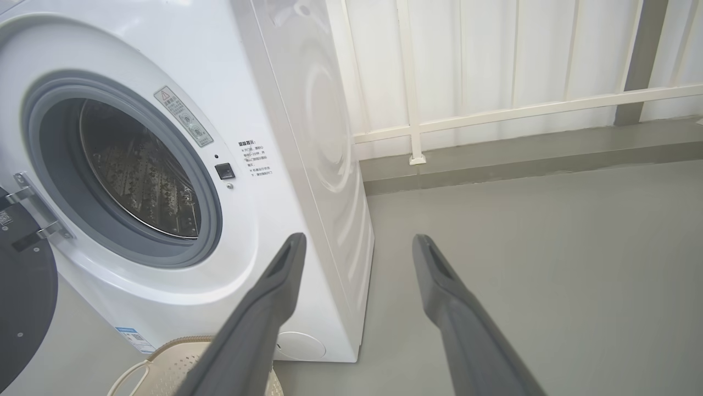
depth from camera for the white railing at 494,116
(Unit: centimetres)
102.6 centimetres
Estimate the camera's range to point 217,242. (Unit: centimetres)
43.9 centimetres
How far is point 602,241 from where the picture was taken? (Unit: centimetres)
67.6 centimetres
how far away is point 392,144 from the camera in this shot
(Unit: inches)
47.4 inches
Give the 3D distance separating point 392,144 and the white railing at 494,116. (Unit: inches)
16.3 inches
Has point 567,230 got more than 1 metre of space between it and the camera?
No
